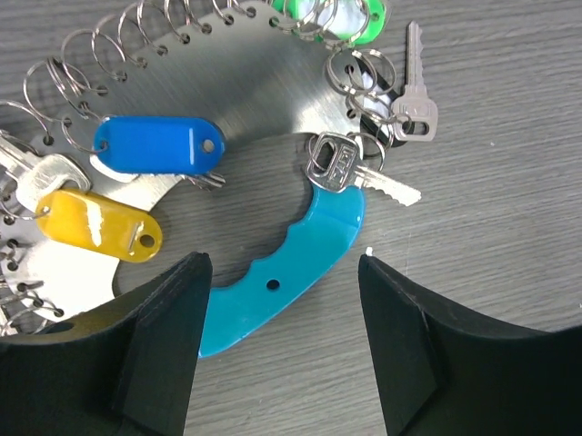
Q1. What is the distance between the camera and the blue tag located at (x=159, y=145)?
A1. 13 cm

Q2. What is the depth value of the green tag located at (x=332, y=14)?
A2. 15 cm

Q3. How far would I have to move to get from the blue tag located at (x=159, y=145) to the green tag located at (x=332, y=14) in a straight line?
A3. 9 cm

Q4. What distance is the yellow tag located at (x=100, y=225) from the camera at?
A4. 14 cm

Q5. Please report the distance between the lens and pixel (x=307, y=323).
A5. 17 cm

